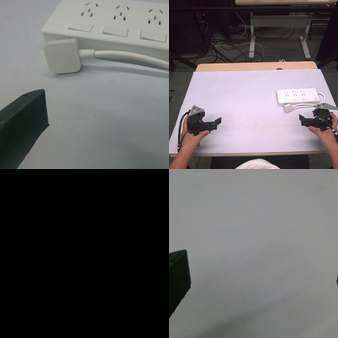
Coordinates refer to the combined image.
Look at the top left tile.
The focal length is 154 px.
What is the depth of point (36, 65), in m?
0.192
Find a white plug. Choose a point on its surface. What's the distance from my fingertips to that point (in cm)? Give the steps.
Where the fingertips would meet: at (118, 93), depth ≈ 11.2 cm
White plug: at (63, 55), depth ≈ 16.4 cm
Forward = object depth − fingertip depth = 16.4 − 11.2 = 5.2 cm
Right of the fingertips ≈ -5.6 cm
Down from the fingertips ≈ -3.8 cm
Total distance = √(forward² + right² + down²) = √(5.2² + (-5.6)² + (-3.8)²) = 8.5 cm
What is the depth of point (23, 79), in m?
0.181
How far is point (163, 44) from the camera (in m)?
0.168
